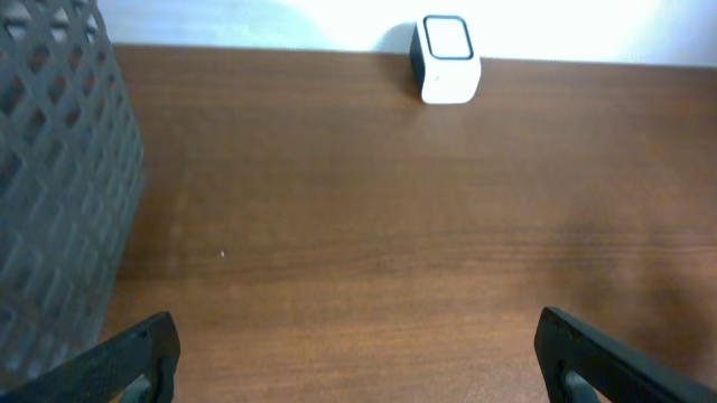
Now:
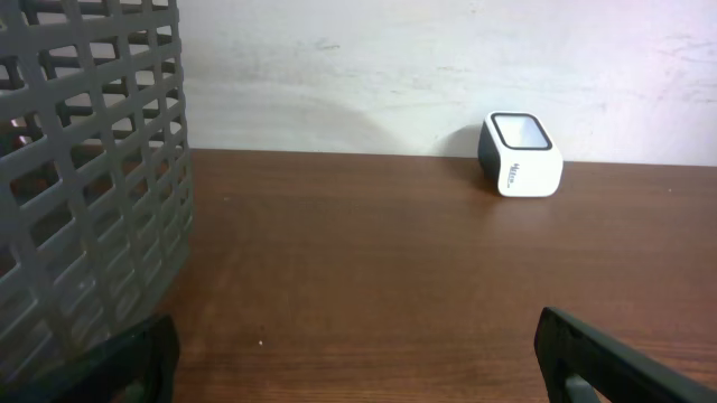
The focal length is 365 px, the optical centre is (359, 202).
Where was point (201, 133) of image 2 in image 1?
[120, 25]
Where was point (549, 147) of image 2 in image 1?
[470, 56]
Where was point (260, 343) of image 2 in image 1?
[222, 254]
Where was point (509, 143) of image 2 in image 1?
[435, 53]
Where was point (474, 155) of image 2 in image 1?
[407, 53]
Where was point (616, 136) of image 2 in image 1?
[539, 35]
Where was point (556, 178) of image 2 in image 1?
[472, 87]
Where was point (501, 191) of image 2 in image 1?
[424, 100]
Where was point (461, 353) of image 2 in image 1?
[371, 251]
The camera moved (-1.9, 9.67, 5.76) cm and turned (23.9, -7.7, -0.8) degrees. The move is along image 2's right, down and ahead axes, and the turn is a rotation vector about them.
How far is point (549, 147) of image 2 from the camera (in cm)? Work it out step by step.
In image 1: (470, 56)
Lens distortion: small
Without the rotation = (470, 56) rotated by (-23.9, 7.7, 0.8) degrees = (517, 214)
Shift in y = 214 - 147 = 67 px
Pixels from centre = 214 - 202 = 12 px
Depth = (focal length × move down - pixels from centre × move ahead) / shift = (365 × 9.67 - 12 × 5.76) / 67 = (3529.55 - 69.12) / 67 = 3460.43 / 67 = 51.6 cm
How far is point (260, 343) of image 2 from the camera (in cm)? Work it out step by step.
In image 1: (222, 254)
Lens distortion: small
Without the rotation = (222, 254) rotated by (-23.9, 7.7, 0.8) degrees = (257, 422)
Shift in y = 422 - 343 = 79 px
Pixels from centre = 422 - 202 = 220 px
Depth = (focal length × move down - pixels from centre × move ahead) / shift = (365 × 9.67 - 220 × 5.76) / 79 = (3529.55 - 1267.2) / 79 = 2262.35 / 79 = 28.6 cm
